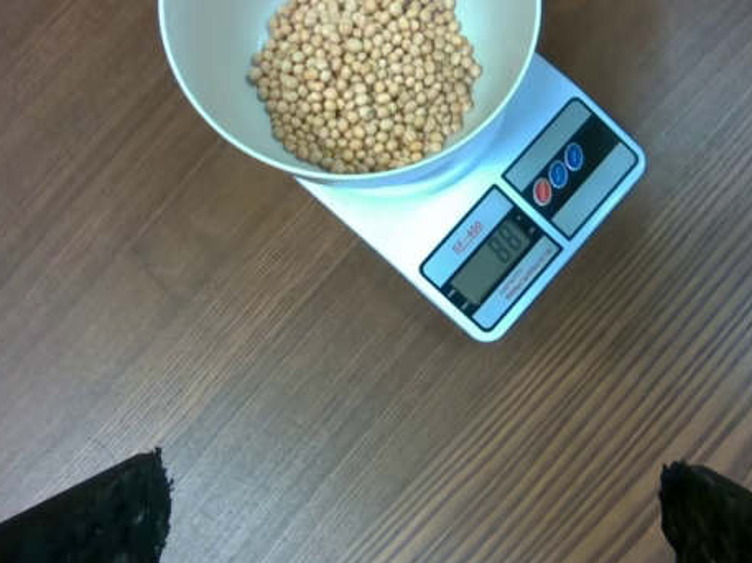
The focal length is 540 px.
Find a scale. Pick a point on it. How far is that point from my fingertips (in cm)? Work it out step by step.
Where the fingertips would meet: at (424, 487), depth ≈ 9.5 cm
Scale: at (478, 229), depth ≈ 30.5 cm
Forward = object depth - fingertip depth = 30.5 - 9.5 = 21.0 cm
Right of the fingertips ≈ 2.9 cm
Down from the fingertips ≈ -7.3 cm
Distance = √(forward² + right² + down²) = √(21.0² + 2.9² + (-7.3)²) = 22.4 cm
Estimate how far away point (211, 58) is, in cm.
25.8
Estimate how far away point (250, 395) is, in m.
0.315
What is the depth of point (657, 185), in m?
0.330
